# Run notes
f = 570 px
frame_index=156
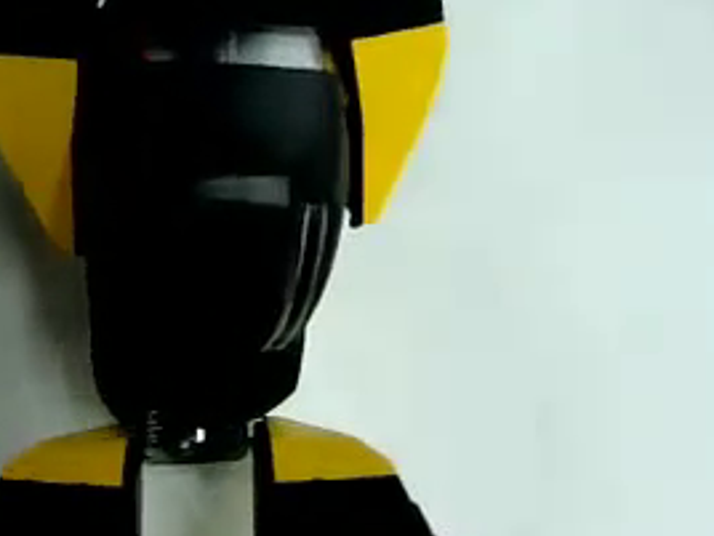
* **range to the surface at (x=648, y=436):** 6.7 inches.
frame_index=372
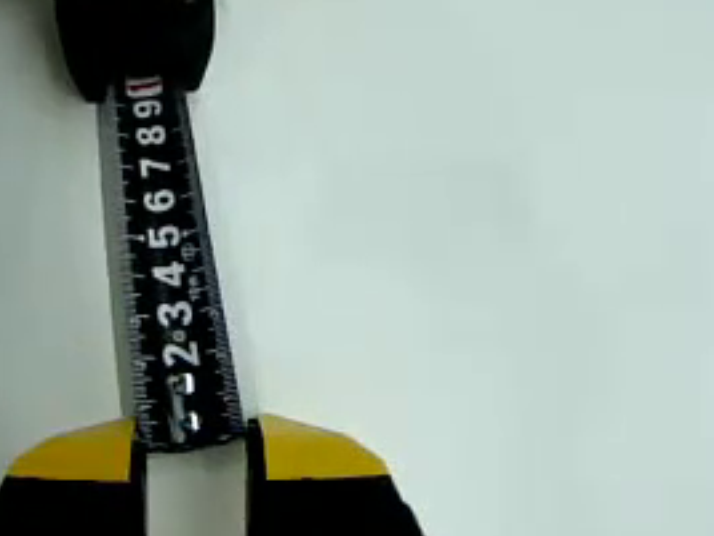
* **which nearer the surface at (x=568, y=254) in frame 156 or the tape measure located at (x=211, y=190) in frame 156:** The tape measure located at (x=211, y=190) in frame 156.
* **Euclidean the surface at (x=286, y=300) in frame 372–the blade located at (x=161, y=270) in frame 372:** 1.3 inches.
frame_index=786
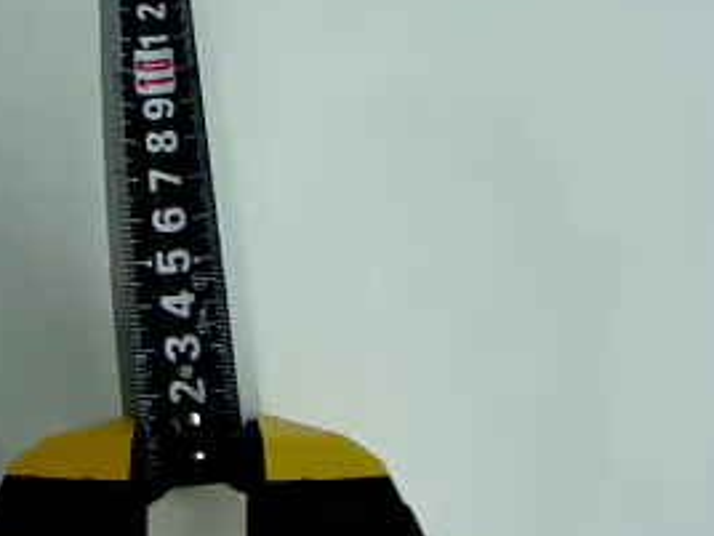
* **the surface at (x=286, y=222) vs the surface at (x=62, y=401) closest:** The surface at (x=62, y=401).
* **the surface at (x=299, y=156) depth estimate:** 5.8 inches.
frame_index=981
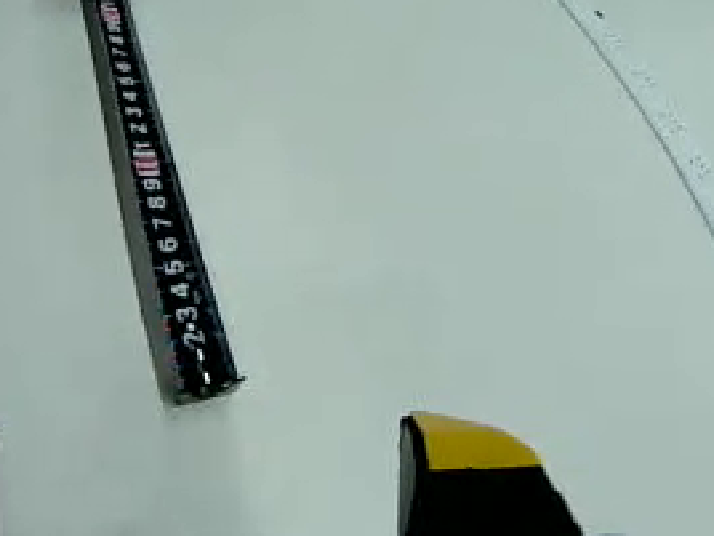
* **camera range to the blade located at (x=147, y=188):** 8.6 inches.
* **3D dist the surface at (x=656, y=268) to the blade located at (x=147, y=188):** 11.8 inches.
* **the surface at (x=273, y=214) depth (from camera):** 9.7 inches.
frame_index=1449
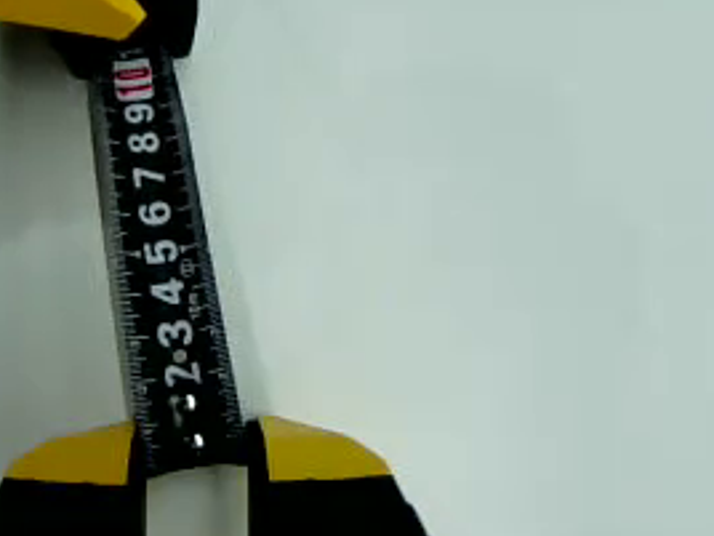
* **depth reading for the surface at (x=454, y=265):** 6.0 inches.
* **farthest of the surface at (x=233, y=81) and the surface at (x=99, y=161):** The surface at (x=233, y=81).
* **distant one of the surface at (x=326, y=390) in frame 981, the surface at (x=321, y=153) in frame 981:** The surface at (x=321, y=153) in frame 981.
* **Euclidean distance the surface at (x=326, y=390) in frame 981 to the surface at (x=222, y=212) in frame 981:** 3.5 inches.
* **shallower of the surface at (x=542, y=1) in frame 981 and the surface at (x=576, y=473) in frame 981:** The surface at (x=576, y=473) in frame 981.
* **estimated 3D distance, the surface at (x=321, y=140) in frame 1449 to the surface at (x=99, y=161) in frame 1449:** 2.4 inches.
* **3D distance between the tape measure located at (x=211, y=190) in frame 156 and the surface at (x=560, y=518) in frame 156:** 5.4 inches.
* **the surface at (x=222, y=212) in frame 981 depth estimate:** 9.4 inches.
